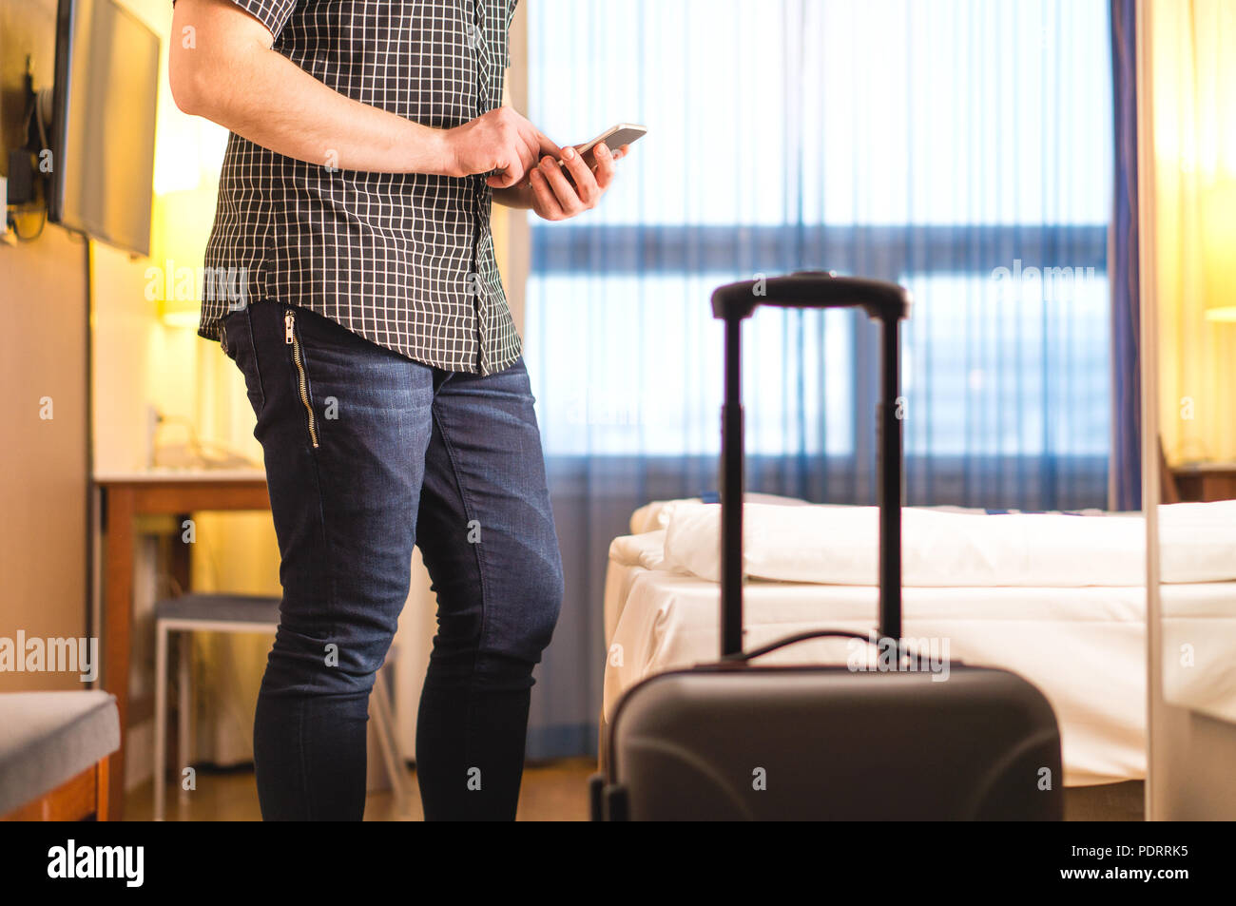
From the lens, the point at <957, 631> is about 6.5 feet away.
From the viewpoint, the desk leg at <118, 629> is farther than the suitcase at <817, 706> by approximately 4.1 feet.
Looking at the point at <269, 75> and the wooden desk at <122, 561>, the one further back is the wooden desk at <122, 561>.
